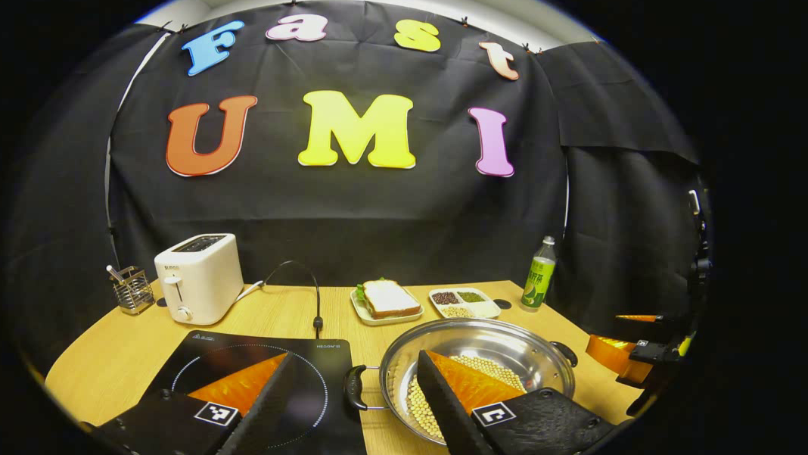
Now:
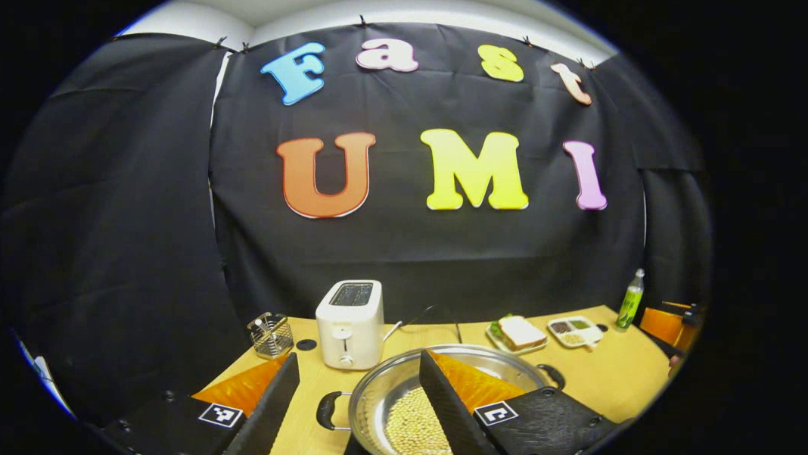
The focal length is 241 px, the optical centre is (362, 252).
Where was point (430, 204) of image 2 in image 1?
[302, 160]
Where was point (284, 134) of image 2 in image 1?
[179, 101]
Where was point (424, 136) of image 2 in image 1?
[307, 97]
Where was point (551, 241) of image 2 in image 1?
[440, 205]
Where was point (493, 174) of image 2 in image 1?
[376, 133]
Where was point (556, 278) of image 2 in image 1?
[448, 246]
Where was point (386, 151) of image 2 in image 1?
[266, 111]
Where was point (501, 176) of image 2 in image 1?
[385, 135]
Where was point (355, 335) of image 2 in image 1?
[185, 282]
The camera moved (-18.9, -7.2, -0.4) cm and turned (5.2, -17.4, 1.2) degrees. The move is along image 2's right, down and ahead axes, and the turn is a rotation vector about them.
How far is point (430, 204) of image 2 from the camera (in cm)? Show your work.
Match in image 1: (302, 160)
Lens distortion: too large to triangulate
Estimated depth ≈ 70.4 cm
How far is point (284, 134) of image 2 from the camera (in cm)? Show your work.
Match in image 1: (179, 101)
Lens distortion: too large to triangulate
Estimated depth ≈ 69.6 cm
